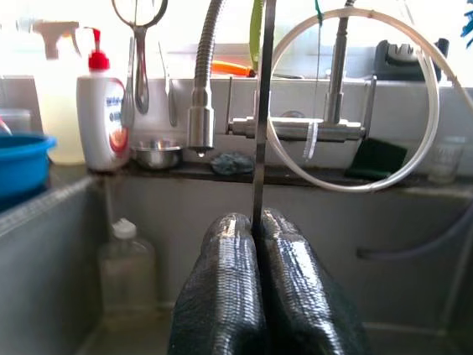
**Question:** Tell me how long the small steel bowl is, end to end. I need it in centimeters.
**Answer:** 7.3 cm

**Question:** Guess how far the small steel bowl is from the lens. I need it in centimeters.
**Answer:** 48.6 cm

